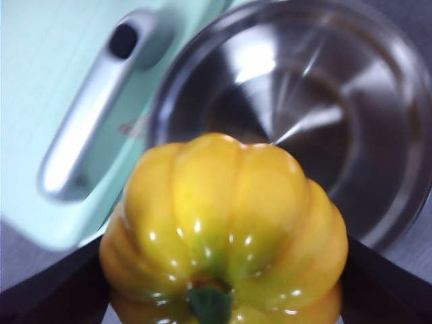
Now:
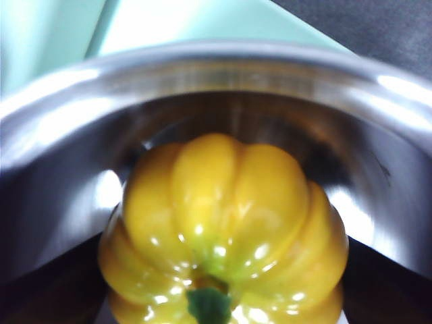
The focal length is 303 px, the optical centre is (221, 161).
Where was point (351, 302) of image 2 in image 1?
on the gripper
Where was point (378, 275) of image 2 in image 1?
on the gripper
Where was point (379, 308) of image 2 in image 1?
on the gripper
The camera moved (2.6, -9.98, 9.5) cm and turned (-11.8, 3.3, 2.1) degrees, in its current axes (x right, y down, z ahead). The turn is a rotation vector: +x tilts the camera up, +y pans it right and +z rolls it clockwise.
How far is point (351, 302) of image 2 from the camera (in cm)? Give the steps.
Match in image 1: it moves with the camera, so can't triangulate
Depth by eye ≈ 9.8 cm
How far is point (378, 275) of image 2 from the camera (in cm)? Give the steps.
Match in image 1: it moves with the camera, so can't triangulate
Depth by eye ≈ 8.3 cm
